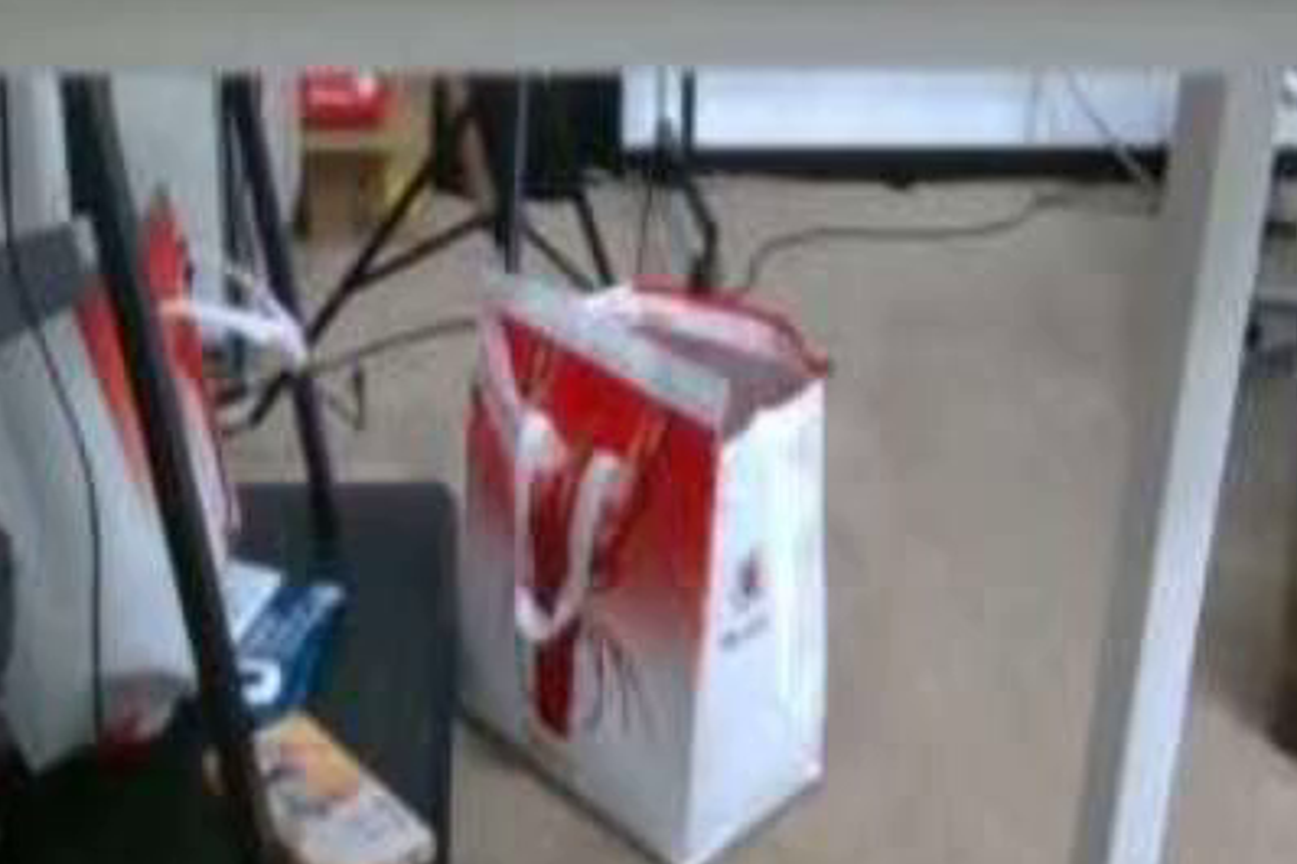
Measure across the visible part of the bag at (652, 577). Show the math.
True size ~ 32.2 cm
Edges: (461, 577), (822, 577)
Size in pixels = 822 - 461 = 361 px
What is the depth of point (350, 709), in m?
1.353
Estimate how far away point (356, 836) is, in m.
1.172
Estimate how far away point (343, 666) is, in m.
1.397
